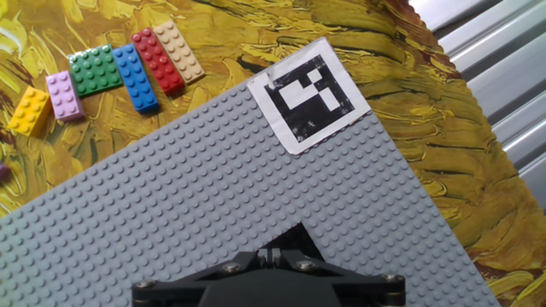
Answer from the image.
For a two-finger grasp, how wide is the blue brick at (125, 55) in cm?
1.6 cm

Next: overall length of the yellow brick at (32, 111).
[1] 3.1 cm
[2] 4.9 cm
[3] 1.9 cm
1

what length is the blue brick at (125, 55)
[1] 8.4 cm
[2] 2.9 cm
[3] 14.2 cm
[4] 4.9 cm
4

